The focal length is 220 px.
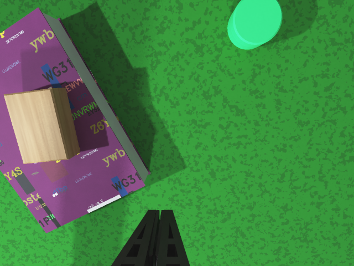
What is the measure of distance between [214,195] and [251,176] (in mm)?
48

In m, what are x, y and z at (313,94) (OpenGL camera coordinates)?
(0.140, 0.039, -0.221)

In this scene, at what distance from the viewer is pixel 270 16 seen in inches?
7.13

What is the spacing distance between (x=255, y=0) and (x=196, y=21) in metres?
0.06

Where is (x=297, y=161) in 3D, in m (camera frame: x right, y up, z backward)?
(0.133, -0.031, -0.238)

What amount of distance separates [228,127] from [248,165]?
5.0cm

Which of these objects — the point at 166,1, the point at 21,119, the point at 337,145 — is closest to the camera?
the point at 21,119

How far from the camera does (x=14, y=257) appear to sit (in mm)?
289

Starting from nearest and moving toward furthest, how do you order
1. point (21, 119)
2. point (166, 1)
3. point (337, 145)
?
point (21, 119) < point (166, 1) < point (337, 145)

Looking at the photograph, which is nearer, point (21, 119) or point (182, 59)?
point (21, 119)

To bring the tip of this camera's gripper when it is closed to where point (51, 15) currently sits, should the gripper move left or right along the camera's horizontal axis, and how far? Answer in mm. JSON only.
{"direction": "left", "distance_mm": 118}

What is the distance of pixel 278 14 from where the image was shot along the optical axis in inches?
7.10

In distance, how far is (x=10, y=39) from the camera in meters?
0.20

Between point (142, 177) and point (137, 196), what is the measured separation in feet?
0.15

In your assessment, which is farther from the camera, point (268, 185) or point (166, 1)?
point (268, 185)

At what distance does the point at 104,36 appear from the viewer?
220 millimetres

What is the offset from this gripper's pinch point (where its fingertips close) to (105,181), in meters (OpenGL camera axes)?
(-0.064, -0.001, -0.103)

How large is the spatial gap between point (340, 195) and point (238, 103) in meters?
0.16

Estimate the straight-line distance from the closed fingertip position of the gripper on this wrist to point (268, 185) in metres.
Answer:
0.17

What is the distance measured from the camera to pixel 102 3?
0.21 metres

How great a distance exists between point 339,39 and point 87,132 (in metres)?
0.26

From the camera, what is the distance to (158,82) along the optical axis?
227 millimetres

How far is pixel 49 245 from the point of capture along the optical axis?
28.1 centimetres

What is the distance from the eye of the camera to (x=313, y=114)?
0.23 m

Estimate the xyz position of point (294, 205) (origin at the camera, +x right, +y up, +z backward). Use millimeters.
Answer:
(136, -84, -250)
